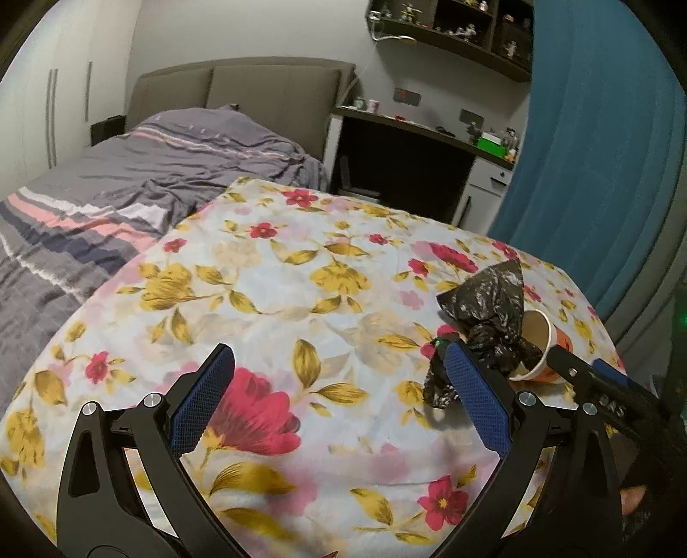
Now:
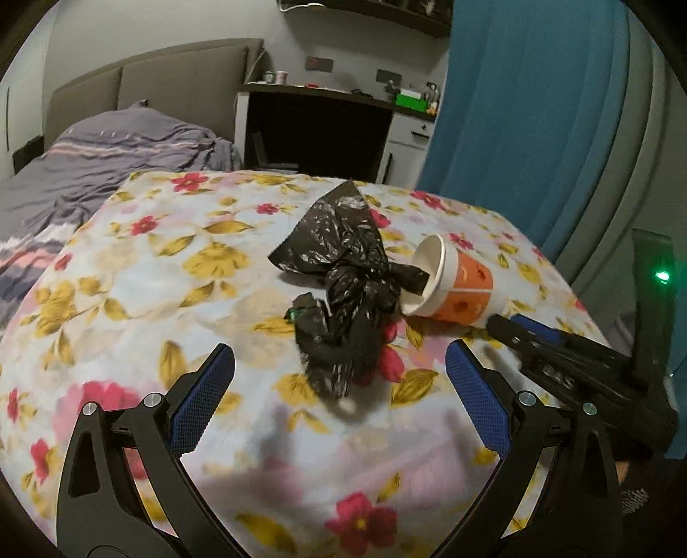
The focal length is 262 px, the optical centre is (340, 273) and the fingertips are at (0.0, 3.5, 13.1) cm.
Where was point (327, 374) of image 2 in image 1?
[437, 390]
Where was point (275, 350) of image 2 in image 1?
[394, 360]
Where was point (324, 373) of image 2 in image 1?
[436, 389]
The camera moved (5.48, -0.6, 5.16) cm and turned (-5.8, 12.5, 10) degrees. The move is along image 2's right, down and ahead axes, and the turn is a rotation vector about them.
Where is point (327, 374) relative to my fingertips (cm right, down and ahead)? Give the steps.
In image 1: (437, 390)
Lens distortion: too large to triangulate
Estimated depth ≈ 13.4 cm
Right of the camera ≈ -0.7 cm
Down from the camera ≈ 5.4 cm
Offset = (right, down, depth) - fingertips = (-0.7, 5.4, 13.4) - (0.0, 3.5, 13.1) = (-0.7, 1.9, 0.3) cm
Would the fingertips close on that exact spot? no
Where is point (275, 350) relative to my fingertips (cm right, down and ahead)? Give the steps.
In image 1: (394, 360)
Lens distortion: too large to triangulate
Estimated depth ≈ 17.4 cm
Right of the camera ≈ -4.6 cm
Down from the camera ≈ 5.4 cm
Offset = (right, down, depth) - fingertips = (-4.6, 5.4, 17.4) - (0.0, 3.5, 13.1) = (-4.6, 1.9, 4.3) cm
Would the fingertips close on that exact spot? no
